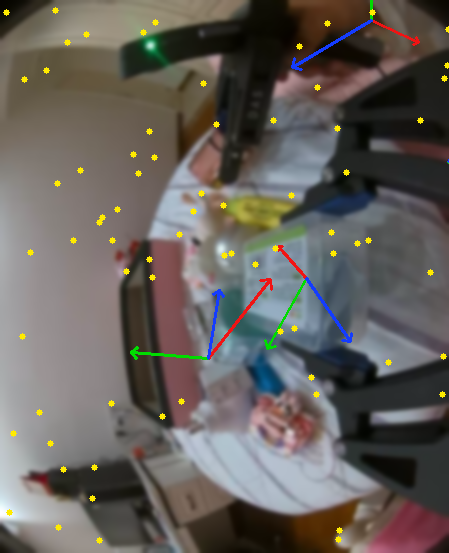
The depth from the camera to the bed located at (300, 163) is 154 millimeters.
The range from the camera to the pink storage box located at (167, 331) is 283 millimeters.
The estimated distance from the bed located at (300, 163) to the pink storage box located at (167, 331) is 251 millimeters.
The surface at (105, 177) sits 1615 millimeters from the camera.
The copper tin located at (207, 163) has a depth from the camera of 186 millimeters.
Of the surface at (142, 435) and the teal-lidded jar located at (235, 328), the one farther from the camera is the surface at (142, 435).
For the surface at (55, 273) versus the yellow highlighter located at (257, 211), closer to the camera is the yellow highlighter located at (257, 211).
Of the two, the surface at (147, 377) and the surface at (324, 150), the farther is the surface at (147, 377).
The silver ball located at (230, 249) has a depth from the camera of 171 millimeters.
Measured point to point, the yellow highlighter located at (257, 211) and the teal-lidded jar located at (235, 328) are 98 millimeters apart.
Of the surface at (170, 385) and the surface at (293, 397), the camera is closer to the surface at (293, 397).
